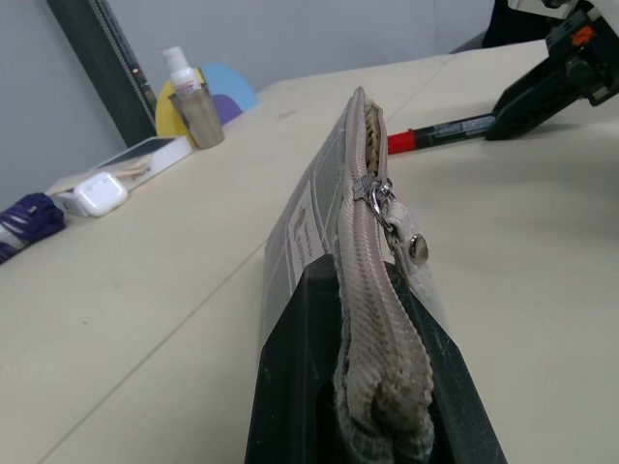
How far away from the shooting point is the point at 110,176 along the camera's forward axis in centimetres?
45.9

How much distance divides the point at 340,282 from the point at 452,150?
11.57 inches

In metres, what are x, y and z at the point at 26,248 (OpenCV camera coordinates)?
(-0.322, 0.020, 0.431)

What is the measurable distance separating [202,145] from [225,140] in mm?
34

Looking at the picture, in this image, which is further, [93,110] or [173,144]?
[93,110]

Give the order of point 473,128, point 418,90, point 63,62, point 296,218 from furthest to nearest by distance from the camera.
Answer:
point 63,62
point 418,90
point 473,128
point 296,218

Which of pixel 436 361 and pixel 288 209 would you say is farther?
pixel 288 209

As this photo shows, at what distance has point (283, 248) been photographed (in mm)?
177

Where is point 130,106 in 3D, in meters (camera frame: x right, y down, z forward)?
(-0.390, -0.270, 0.825)

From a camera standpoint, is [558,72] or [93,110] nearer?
[558,72]

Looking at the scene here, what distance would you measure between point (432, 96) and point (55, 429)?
0.47m

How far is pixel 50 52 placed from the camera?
0.76 m

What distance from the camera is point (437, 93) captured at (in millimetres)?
471

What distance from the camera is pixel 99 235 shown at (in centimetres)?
40.1

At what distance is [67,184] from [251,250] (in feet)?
1.14

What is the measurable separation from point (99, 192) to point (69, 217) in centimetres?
6.9

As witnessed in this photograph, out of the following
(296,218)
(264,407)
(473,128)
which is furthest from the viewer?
(473,128)

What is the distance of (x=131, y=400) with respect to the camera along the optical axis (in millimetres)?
193

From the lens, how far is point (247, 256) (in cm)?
27.9

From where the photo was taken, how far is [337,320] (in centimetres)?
6.7

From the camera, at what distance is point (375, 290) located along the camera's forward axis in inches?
2.51

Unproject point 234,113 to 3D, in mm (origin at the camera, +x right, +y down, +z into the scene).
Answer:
(-129, -201, 654)
